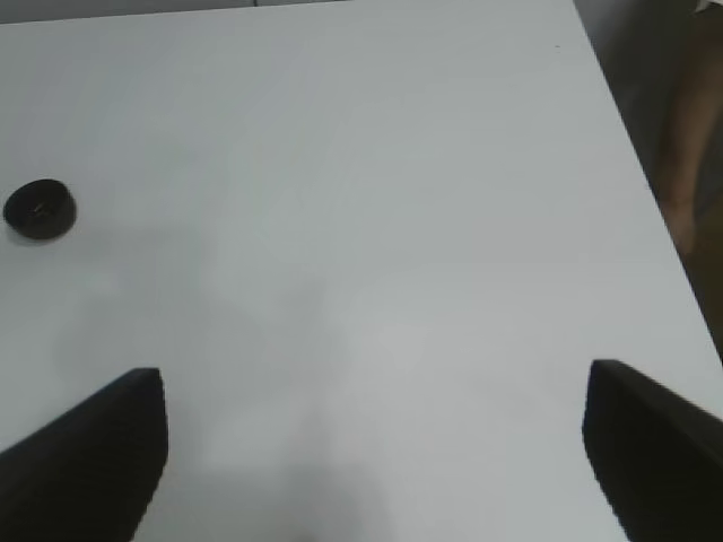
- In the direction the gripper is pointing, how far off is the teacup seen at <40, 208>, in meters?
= 0.304
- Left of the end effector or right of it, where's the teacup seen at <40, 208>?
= left
